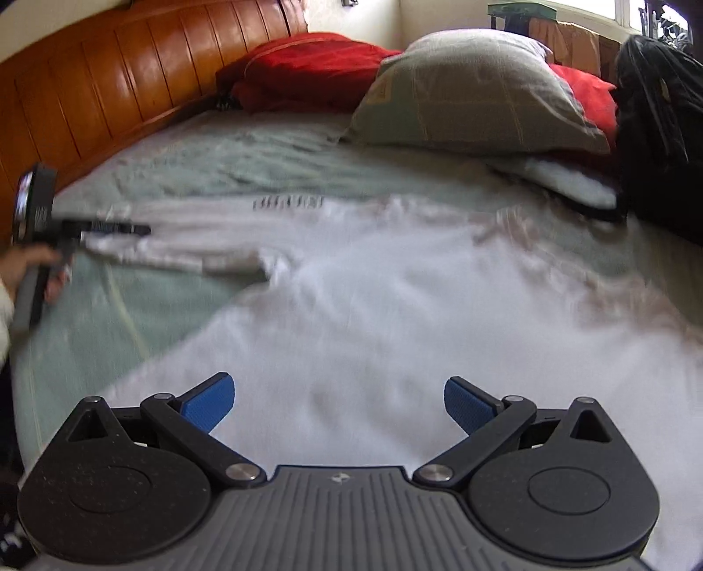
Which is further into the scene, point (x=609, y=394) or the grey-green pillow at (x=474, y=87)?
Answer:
grey-green pillow at (x=474, y=87)
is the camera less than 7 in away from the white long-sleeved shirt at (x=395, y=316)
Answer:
No
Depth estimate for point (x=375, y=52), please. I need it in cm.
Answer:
81.9
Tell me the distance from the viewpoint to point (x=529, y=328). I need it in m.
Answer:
0.218
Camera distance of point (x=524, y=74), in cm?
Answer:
38.5
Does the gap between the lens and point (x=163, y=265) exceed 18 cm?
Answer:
Yes
